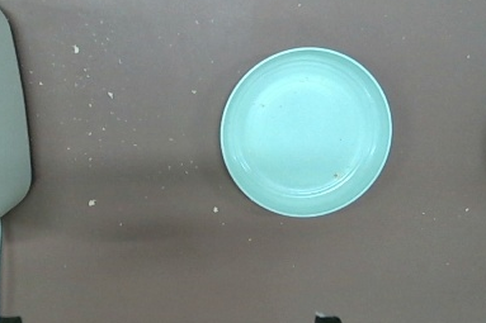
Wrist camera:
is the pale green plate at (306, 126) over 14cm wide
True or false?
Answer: True
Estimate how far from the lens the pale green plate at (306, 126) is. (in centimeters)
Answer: Its depth is about 58.3cm.
